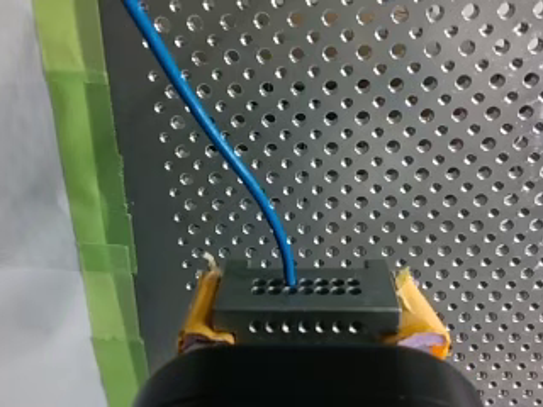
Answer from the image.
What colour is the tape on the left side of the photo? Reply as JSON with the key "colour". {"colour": "green"}
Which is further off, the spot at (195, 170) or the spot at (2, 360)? The spot at (2, 360) is deeper.
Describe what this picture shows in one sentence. A dark grey block with rows of holes has a blue cable running into it, held above a perforated metal surface with strips of green tape along the left.
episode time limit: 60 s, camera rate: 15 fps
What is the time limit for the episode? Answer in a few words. 60 seconds
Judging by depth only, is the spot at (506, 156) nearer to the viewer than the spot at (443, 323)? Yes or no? Yes
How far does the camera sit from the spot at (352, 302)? Around 0.112 metres.
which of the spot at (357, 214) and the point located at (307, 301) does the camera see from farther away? I'd go with the spot at (357, 214).
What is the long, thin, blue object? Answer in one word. Cable
